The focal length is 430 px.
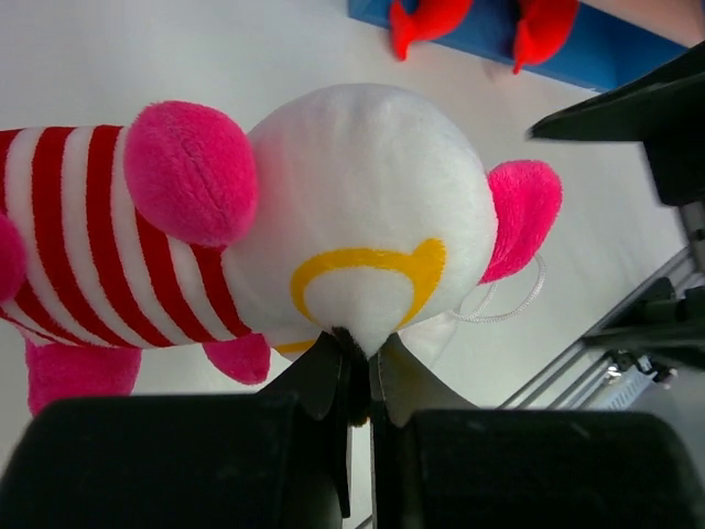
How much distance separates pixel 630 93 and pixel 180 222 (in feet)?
0.597

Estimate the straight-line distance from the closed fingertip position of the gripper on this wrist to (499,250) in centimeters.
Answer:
5.3

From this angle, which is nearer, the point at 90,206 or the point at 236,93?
the point at 90,206

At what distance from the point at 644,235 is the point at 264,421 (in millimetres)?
846

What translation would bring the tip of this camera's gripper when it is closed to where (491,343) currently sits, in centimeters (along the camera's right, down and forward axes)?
(16.6, 7.8, 38.7)

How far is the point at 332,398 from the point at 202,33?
46.4 centimetres

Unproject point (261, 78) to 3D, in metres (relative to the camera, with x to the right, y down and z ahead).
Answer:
(-0.102, -0.196, 0.450)

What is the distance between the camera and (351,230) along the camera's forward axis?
0.326 ft

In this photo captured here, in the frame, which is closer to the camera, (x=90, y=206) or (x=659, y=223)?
(x=90, y=206)

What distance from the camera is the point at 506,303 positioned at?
557mm

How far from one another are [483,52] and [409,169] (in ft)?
1.940

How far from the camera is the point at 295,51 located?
1.553ft

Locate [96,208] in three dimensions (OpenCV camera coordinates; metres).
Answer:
(-0.068, -0.015, 0.111)

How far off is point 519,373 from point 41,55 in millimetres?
603

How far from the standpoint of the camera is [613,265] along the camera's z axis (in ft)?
2.192

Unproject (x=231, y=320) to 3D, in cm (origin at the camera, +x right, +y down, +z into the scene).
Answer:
(-3.7, 1.6, 12.6)

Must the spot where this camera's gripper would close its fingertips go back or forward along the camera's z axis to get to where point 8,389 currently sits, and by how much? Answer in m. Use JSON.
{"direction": "forward", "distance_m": 0.173}

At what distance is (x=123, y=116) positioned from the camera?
15.17 inches

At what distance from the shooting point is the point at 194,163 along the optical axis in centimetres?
9.2

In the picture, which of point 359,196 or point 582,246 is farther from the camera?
point 582,246

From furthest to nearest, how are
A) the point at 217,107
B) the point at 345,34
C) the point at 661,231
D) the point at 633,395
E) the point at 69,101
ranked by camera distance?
the point at 661,231, the point at 633,395, the point at 345,34, the point at 217,107, the point at 69,101

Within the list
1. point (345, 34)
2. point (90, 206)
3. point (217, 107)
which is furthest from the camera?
point (345, 34)

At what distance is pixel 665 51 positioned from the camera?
2.164ft

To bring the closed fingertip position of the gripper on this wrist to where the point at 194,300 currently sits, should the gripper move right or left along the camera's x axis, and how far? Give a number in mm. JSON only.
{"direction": "left", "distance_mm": 47}

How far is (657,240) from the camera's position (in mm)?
732

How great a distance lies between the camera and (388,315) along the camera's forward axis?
0.105 m

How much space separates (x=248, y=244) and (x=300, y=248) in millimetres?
15
